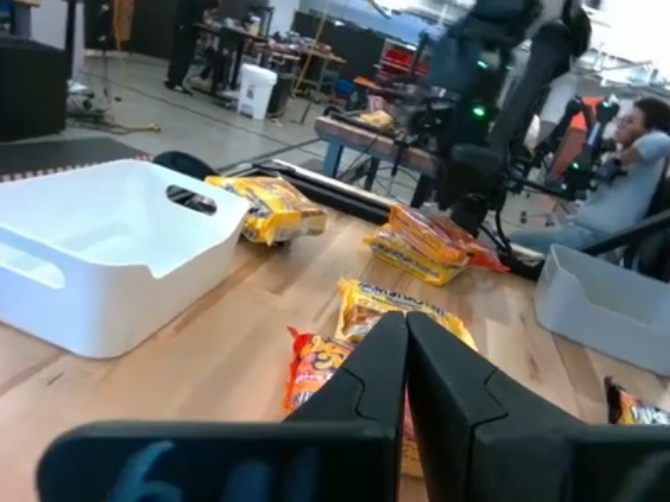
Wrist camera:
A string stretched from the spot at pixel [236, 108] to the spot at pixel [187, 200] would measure 557 cm.
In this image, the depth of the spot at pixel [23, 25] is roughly 353 cm.
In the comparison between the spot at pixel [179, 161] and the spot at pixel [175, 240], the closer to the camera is the spot at pixel [175, 240].
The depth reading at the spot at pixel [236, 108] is 568 cm.
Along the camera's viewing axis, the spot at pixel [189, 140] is 423 cm out.
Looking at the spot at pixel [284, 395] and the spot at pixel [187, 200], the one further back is the spot at pixel [187, 200].
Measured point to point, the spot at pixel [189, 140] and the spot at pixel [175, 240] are 404 cm apart.
